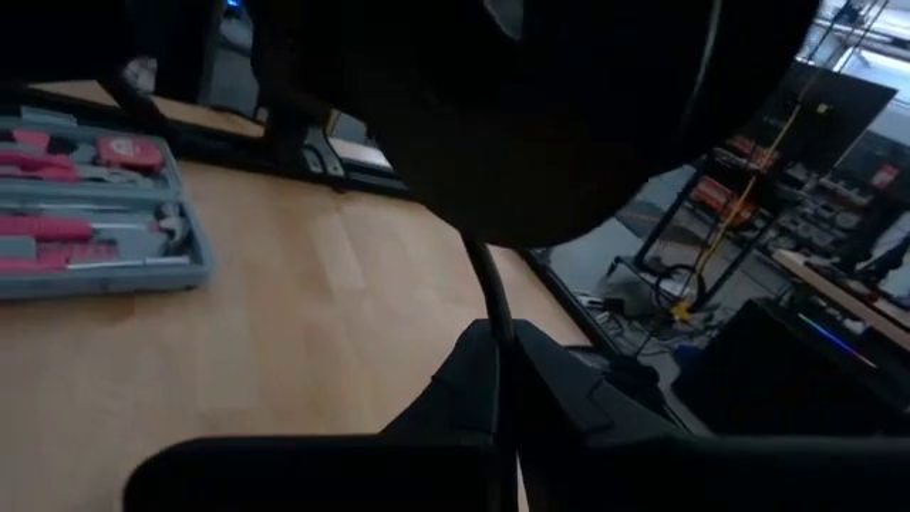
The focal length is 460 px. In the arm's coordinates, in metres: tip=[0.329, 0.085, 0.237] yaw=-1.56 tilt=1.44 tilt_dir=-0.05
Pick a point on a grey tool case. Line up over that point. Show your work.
Grey tool case: pixel (103, 235)
Where the gripper would land: below the picture
Offset right in the picture ≈ -0.255 m
Offset up in the picture ≈ 0.265 m
Picture right, in the arm's axes = (cos(yaw), sin(yaw)) = (cos(-1.56), sin(-1.56)) = (0.011, -1.000)
Picture up, in the arm's axes = (-sin(yaw), cos(yaw)) = (1.000, 0.011)
Move = offset right × picture right + offset up × picture up = -0.255 × (0.011, -1.000) + 0.265 × (1.000, 0.011) = (0.262, 0.258) m
Goal = tip + move = (0.329, 0.085) + (0.262, 0.258) = (0.591, 0.343) m
Length of the move = √(0.262² + 0.258²) = 0.368 m
Lined up before the move (within 0.02 m)? 0.368 ≥ 0.02, so no
